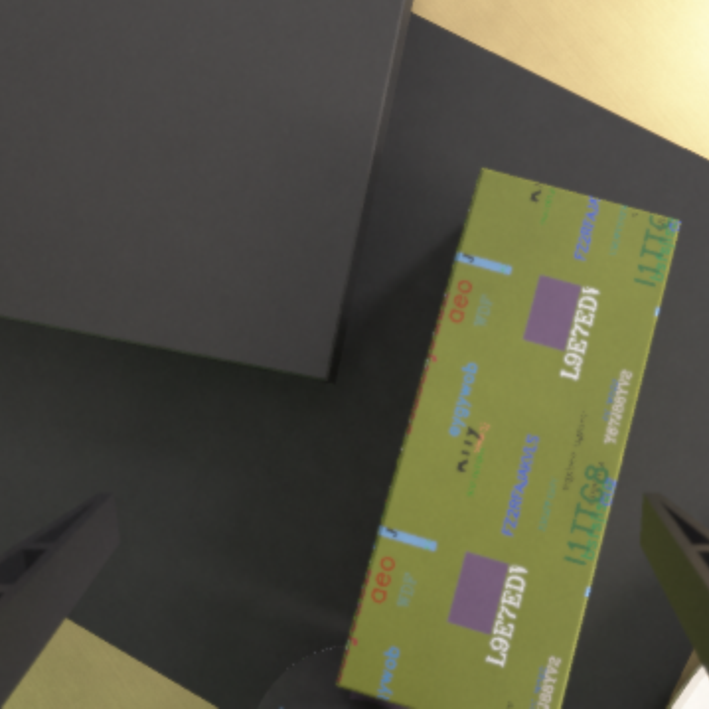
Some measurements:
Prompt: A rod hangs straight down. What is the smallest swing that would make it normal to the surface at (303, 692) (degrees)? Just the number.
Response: 90

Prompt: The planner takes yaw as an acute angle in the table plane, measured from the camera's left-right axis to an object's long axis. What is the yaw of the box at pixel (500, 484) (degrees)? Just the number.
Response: 74

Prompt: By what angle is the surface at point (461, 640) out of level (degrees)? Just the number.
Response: 0

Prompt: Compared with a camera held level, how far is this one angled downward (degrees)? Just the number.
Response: 84

